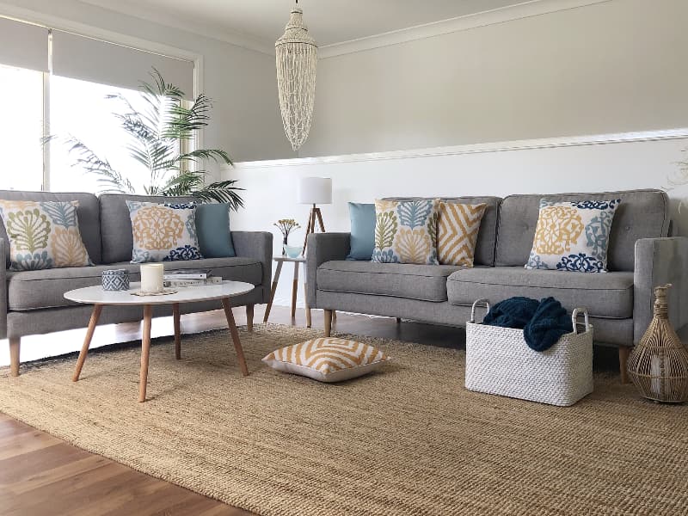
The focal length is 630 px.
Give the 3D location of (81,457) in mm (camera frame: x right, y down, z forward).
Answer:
(-839, 638, 1997)

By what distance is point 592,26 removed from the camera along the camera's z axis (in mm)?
5277

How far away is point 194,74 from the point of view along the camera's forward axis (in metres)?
6.07

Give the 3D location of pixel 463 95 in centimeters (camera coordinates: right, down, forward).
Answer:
(117, -158, 609)

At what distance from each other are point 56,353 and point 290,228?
2.16m

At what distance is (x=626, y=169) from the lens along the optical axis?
3.88 metres

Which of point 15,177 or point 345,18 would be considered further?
point 345,18

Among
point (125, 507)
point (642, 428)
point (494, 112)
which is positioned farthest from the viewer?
point (494, 112)

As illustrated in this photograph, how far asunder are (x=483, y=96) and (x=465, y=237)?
8.57 feet

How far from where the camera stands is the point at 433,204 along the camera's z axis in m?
3.97

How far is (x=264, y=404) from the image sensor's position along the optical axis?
8.28ft

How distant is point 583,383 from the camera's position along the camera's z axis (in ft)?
8.63

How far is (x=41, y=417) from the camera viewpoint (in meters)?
2.36

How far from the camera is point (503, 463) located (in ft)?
6.30

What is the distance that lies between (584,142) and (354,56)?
138 inches

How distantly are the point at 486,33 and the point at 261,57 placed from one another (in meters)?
2.41

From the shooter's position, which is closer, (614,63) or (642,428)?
(642,428)

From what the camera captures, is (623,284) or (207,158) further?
(207,158)

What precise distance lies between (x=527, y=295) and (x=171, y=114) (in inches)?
156

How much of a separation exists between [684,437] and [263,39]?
224 inches

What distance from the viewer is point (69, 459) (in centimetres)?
198

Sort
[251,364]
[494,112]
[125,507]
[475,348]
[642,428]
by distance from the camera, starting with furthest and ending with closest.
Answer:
[494,112] > [251,364] > [475,348] > [642,428] > [125,507]

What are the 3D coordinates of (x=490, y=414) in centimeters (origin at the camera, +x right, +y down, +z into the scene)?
(57, 61, 243)
